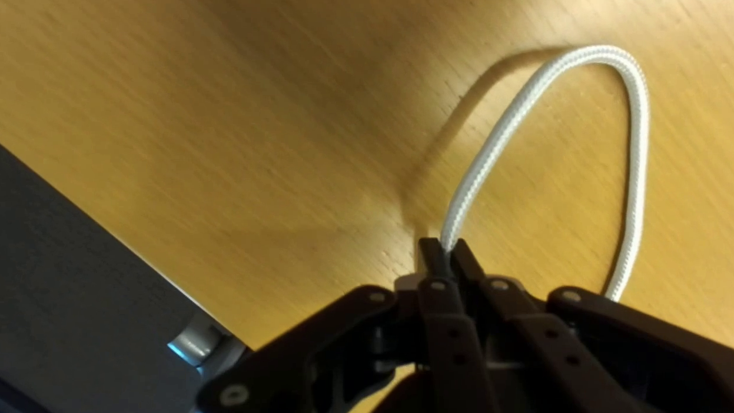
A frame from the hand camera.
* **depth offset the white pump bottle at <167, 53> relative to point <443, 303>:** Not in the image
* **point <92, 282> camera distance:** 120.0 centimetres
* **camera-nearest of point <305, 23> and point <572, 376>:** Point <572, 376>
